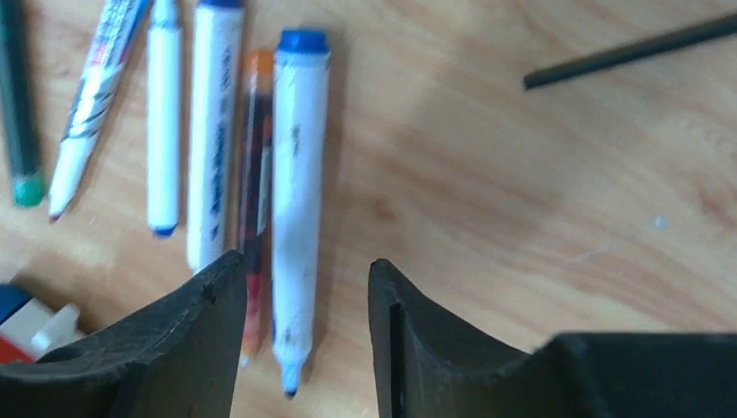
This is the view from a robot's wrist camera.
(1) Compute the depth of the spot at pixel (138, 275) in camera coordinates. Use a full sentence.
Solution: The spot at pixel (138, 275) sits 7.4in from the camera.
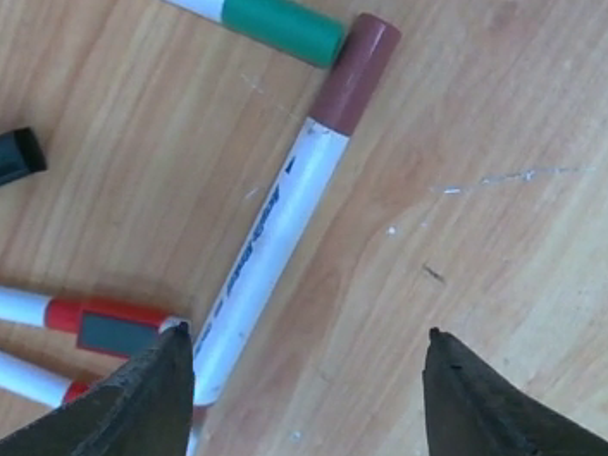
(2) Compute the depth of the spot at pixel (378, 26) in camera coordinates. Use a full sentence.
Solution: The spot at pixel (378, 26) sits 7.4in from the camera.
